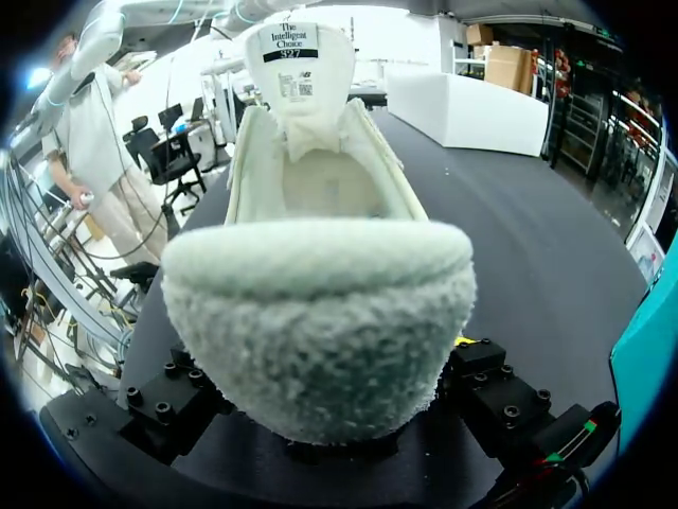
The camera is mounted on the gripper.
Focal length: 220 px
Depth to the spot at (503, 269), please.
Options: 1.070m | 0.147m | 0.552m | 0.285m
0.147m

Which is further off, the spot at (529, 243) or the spot at (477, 196)?
Options: the spot at (477, 196) | the spot at (529, 243)
the spot at (477, 196)

Need to know if the spot at (214, 305) is further from the camera than the spot at (489, 140).
Options: No | Yes
No

How far away from the viewer does the spot at (159, 183) sit?
Options: 2.730m | 4.694m | 1.587m
1.587m

Report the depth value at the spot at (510, 206).
Options: 0.390m | 0.210m | 0.113m
0.210m

What's the distance between the spot at (529, 243) and the spot at (489, 140)?
Options: 0.293m | 0.137m
0.293m

